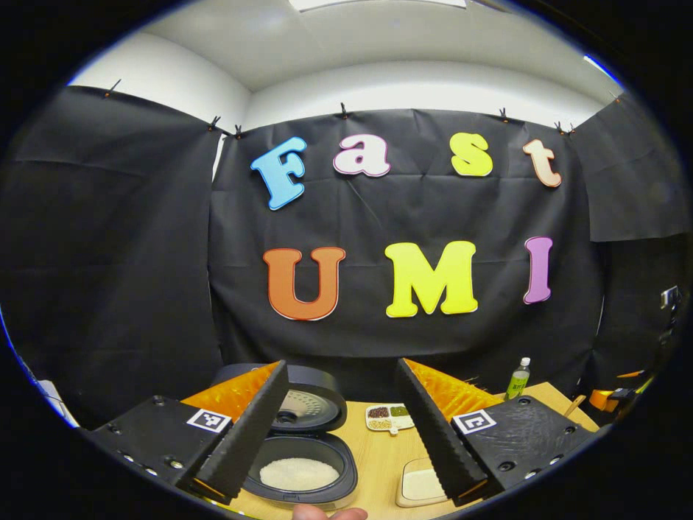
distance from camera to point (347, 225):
863 millimetres
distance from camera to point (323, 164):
889 millimetres
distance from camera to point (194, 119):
716 millimetres
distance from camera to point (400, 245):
819 millimetres
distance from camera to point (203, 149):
809 millimetres
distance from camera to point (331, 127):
892 millimetres
